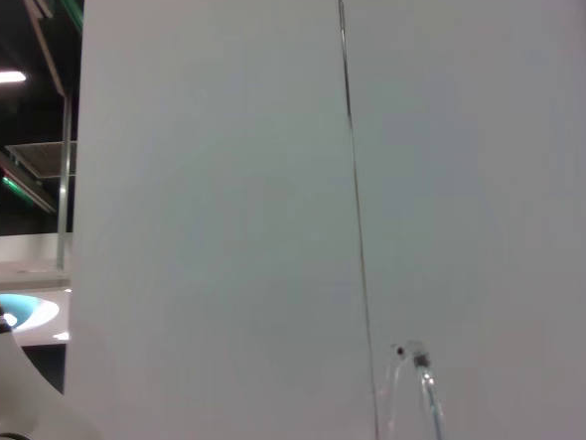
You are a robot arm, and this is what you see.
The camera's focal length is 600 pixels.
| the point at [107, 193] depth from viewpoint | 89.1cm |
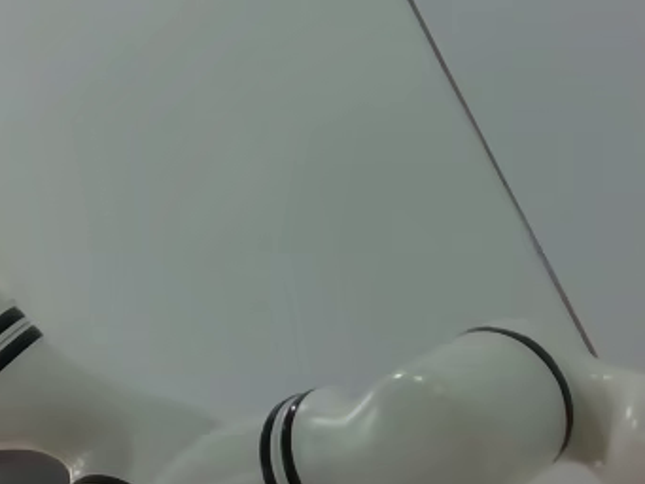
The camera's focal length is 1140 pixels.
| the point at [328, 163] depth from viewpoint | 94.0cm |
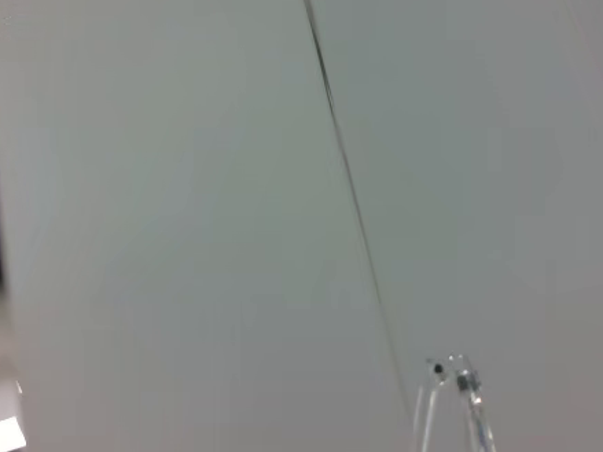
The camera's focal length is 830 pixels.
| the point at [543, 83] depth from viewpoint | 91.3cm |
